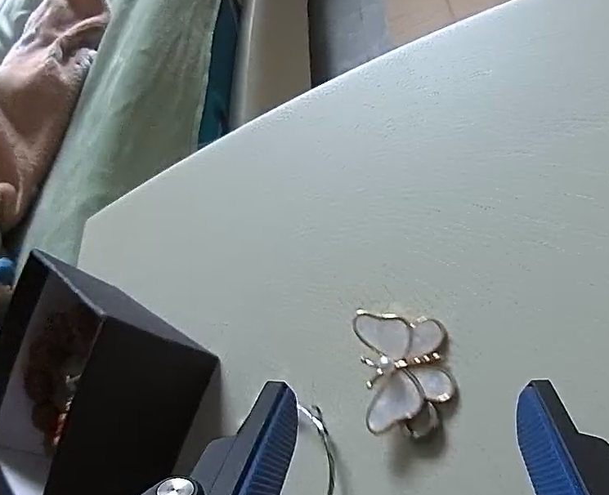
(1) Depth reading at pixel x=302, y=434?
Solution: 172 mm
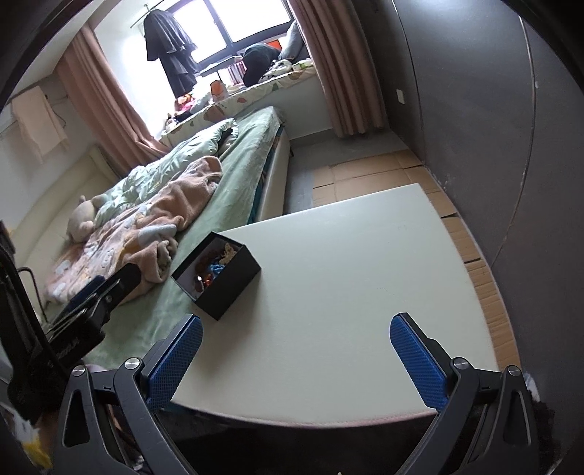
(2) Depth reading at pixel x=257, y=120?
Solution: 1182 mm
